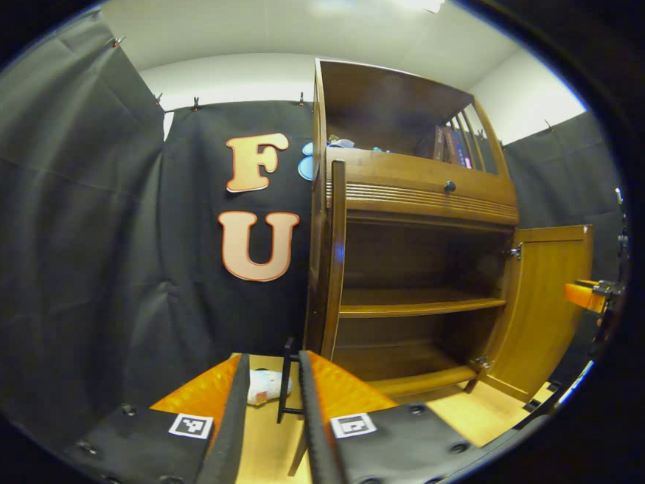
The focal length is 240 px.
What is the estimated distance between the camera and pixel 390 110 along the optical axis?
80.6 cm

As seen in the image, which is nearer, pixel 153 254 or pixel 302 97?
pixel 153 254

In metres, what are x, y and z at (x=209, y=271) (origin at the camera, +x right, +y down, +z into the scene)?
(-0.478, 0.143, 0.914)

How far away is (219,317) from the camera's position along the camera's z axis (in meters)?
0.922

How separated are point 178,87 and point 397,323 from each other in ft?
6.499

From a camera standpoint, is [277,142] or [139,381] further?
[277,142]

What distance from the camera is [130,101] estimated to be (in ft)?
1.728

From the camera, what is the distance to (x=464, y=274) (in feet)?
2.500

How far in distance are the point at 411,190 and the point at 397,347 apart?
28.11 inches

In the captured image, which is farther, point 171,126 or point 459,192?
point 171,126

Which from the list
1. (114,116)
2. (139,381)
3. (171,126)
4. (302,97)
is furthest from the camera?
(302,97)

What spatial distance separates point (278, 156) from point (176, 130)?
591mm

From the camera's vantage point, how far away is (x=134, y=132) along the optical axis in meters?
0.617

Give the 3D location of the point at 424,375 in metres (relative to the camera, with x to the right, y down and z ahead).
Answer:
(0.356, 0.468, 0.589)

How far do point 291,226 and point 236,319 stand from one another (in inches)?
20.51

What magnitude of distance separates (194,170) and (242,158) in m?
0.237

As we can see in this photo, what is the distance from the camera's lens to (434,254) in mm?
862

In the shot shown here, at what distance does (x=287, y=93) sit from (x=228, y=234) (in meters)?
0.971

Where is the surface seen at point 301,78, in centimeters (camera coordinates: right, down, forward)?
(-5.5, -110.9, 109.2)

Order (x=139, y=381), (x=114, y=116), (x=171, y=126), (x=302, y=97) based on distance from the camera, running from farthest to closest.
(x=302, y=97), (x=171, y=126), (x=139, y=381), (x=114, y=116)

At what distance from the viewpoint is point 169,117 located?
0.921m

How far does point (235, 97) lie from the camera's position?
105.8cm

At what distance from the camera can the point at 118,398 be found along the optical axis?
39.9 centimetres
